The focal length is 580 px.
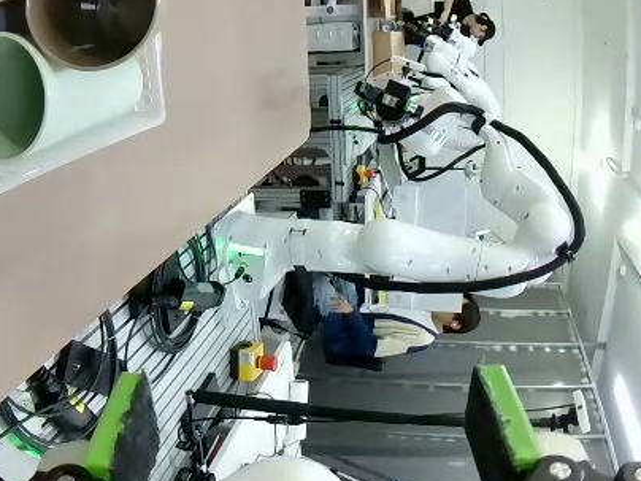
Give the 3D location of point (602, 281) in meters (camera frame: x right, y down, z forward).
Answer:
(2.254, 0.353, 4.233)

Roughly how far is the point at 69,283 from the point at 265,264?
2.398 ft

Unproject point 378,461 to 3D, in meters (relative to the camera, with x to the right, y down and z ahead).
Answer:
(0.338, 1.270, 3.140)

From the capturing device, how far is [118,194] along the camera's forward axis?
21.51 inches

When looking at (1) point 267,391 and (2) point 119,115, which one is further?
(1) point 267,391

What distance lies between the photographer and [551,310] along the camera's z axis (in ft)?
15.907

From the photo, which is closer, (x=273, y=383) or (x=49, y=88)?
(x=49, y=88)

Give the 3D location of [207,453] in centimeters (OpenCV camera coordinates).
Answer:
(-22.0, 42.1, 106.8)

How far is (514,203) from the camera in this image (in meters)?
1.100

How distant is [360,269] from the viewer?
1.173m

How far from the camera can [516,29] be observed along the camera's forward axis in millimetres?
4337

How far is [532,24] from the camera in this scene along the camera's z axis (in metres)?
4.286

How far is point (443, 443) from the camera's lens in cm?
321.4

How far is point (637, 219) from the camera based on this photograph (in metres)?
3.484

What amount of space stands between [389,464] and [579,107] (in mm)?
3271

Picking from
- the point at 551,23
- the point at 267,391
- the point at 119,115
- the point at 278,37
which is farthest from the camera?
the point at 551,23

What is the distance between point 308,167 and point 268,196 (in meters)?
0.251

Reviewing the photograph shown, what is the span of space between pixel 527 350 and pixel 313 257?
12.740 ft

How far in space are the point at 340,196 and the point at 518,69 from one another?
2.558 meters

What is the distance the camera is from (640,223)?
3.435m

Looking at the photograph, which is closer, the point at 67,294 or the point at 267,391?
the point at 67,294

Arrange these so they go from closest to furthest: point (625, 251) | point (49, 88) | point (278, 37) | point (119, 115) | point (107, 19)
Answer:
point (49, 88) → point (107, 19) → point (119, 115) → point (278, 37) → point (625, 251)

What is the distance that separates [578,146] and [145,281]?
15.005 ft
